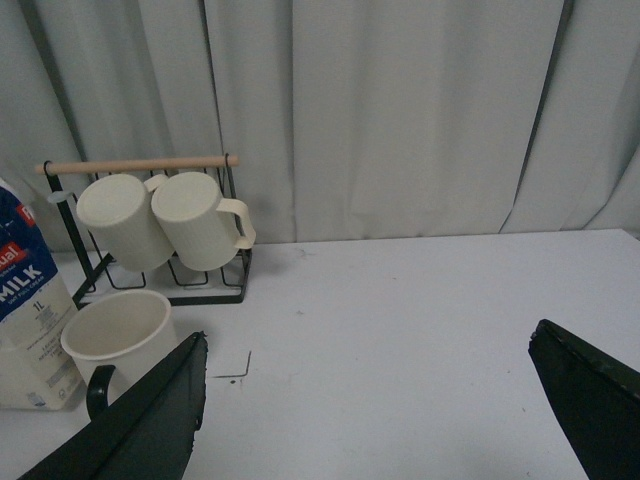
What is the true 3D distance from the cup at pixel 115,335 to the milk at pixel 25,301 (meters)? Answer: I'd say 0.097 meters.
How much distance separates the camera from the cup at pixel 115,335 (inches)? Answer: Roughly 15.5 inches from the viewpoint.
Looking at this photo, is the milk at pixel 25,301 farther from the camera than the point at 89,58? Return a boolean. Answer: False
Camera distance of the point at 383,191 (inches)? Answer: About 23.2 inches.
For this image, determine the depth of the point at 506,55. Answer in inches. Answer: That's 18.7 inches.
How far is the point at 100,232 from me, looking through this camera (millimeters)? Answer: About 422 millimeters.
